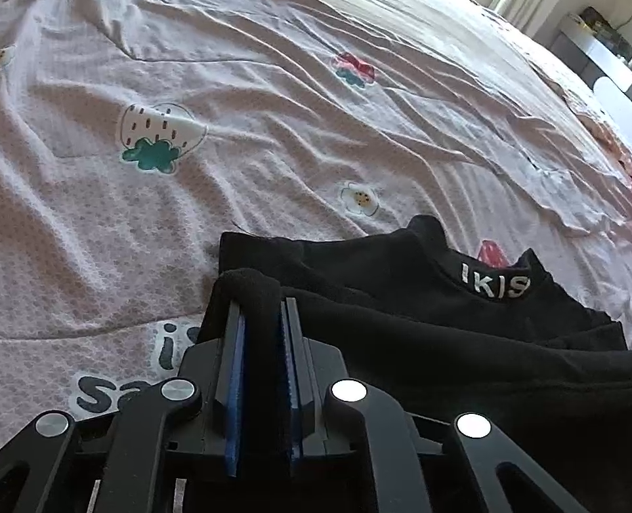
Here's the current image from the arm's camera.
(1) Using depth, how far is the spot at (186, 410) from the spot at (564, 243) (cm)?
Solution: About 46.4cm
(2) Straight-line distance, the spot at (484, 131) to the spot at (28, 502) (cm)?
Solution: About 53.8cm
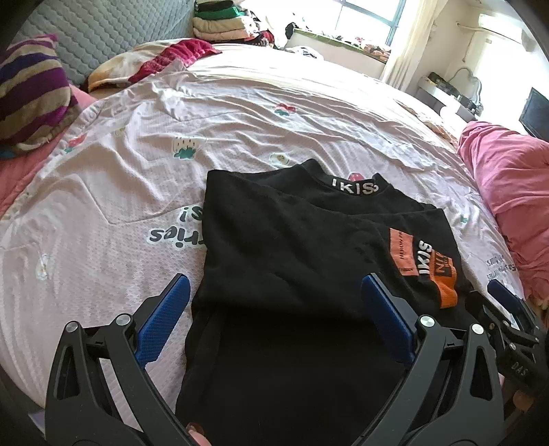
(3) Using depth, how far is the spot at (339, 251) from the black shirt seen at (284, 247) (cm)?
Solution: About 6.0cm
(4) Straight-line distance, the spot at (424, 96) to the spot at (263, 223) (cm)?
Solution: About 336.5cm
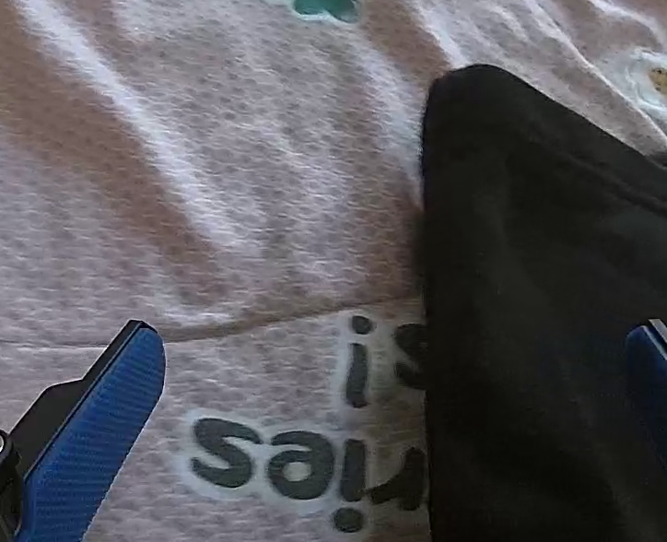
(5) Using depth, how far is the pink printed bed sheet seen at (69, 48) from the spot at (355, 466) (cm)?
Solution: About 13.9cm
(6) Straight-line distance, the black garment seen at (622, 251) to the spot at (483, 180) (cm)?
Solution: About 4.7cm
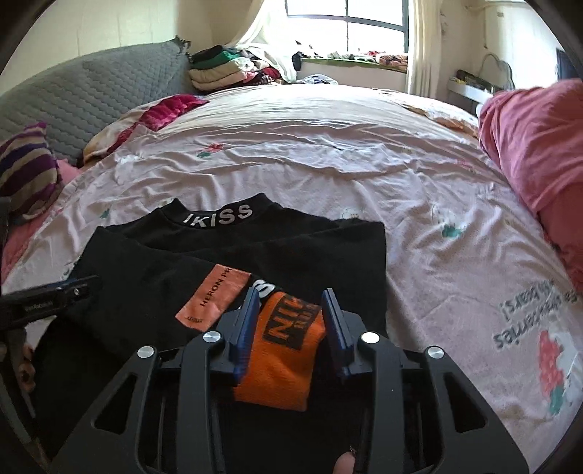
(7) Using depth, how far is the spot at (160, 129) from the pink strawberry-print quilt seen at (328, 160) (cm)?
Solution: About 73.6cm
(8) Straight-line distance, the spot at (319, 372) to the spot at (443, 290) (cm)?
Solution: About 14.5cm
